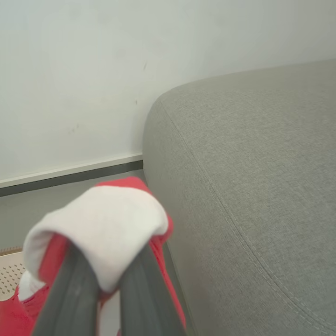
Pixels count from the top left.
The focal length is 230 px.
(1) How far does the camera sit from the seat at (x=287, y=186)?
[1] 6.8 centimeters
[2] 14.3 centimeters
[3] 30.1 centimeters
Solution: 3
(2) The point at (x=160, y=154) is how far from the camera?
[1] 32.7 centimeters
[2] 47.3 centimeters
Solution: 2
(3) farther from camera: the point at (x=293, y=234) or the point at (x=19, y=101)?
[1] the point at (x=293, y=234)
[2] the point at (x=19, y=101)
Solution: 2
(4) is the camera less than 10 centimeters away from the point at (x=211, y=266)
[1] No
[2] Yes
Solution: 1
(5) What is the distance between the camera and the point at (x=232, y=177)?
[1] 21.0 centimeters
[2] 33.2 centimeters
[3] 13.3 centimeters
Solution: 2
